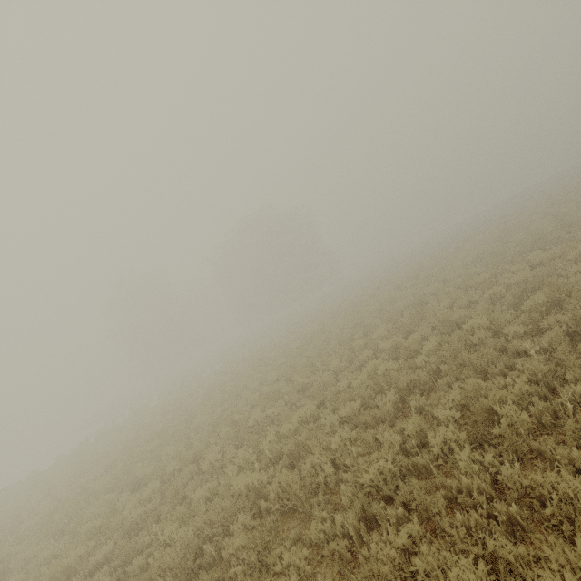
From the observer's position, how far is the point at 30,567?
7602 mm

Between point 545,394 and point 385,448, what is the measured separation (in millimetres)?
2873

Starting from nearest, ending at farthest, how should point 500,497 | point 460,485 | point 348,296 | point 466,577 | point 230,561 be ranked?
point 466,577 < point 500,497 < point 460,485 < point 230,561 < point 348,296

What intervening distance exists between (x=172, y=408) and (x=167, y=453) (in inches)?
357

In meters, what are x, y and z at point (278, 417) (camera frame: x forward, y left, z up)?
(8.82, 0.37, -3.85)

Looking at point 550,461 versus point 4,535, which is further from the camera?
point 4,535

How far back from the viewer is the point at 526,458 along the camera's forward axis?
163 inches

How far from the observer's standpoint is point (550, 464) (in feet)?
12.8

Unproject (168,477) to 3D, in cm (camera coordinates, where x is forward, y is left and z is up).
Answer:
(877, 368, -566)

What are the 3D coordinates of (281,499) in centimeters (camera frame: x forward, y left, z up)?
(583, 17, -420)

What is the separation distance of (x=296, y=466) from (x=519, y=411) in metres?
4.41

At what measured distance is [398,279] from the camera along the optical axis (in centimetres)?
2355

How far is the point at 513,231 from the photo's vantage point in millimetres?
17938

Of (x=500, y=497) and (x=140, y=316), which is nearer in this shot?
(x=500, y=497)

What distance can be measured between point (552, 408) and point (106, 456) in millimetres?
18408

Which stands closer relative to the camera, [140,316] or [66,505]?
[66,505]

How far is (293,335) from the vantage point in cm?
2356

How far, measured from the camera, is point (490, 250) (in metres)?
17.1

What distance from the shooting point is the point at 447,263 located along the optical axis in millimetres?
20047

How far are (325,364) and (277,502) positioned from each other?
23.5 ft

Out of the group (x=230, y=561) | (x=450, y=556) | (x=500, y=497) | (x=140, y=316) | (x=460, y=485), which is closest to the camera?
(x=450, y=556)
